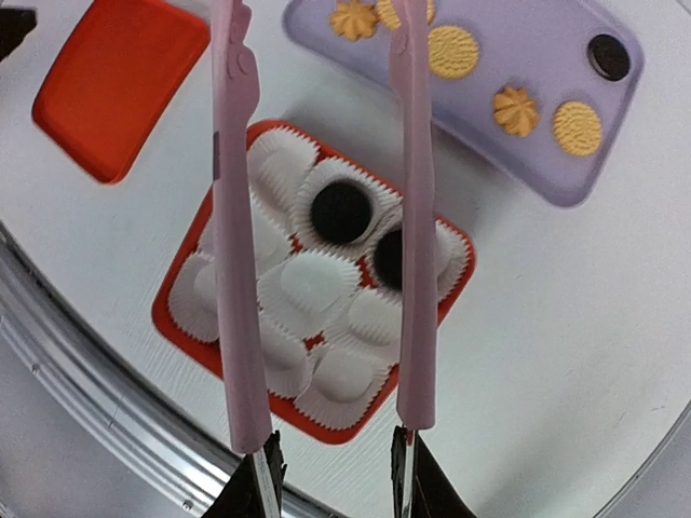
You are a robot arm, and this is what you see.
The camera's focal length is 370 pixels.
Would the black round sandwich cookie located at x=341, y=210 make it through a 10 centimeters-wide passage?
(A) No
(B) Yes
B
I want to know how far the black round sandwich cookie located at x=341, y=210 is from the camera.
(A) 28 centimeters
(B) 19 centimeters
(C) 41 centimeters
A
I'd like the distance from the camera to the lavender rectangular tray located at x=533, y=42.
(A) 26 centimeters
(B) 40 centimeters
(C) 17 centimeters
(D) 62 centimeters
A
